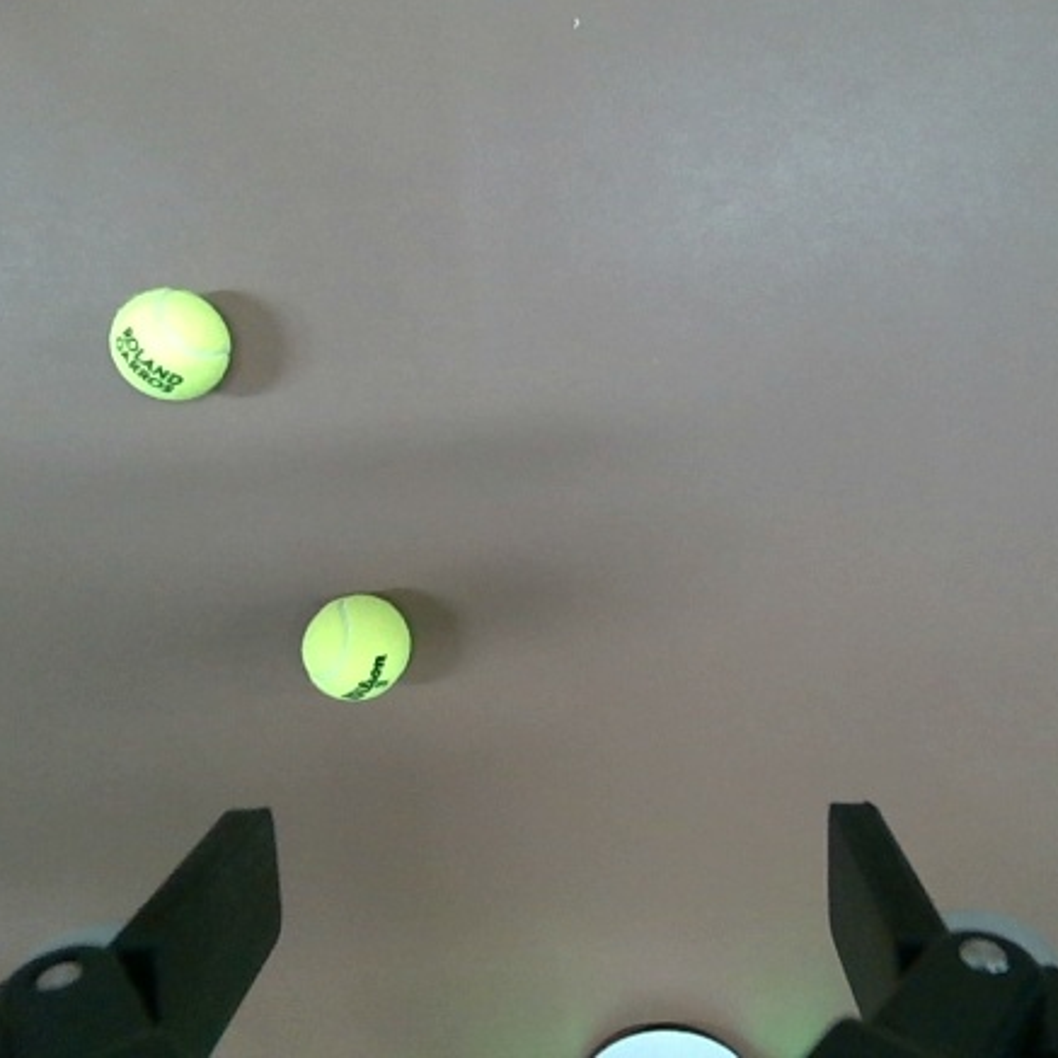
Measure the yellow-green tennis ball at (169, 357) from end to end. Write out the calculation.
True span: about 6.7 cm
Edge pixels: (169, 289), (169, 400)
Apparent span = 400 - 289 = 111 px
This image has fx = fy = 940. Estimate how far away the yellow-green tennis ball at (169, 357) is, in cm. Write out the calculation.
Distance from the camera = focal length * true span / apparent span = 940 * 6.7 / 111 = 56.7 cm
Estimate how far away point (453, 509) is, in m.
0.626
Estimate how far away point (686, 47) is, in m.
0.562
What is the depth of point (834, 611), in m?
0.632
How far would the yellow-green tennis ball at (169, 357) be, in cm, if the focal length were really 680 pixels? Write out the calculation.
Distance from the camera = focal length * true span / apparent span = 680 * 6.7 / 111 = 41.0 cm
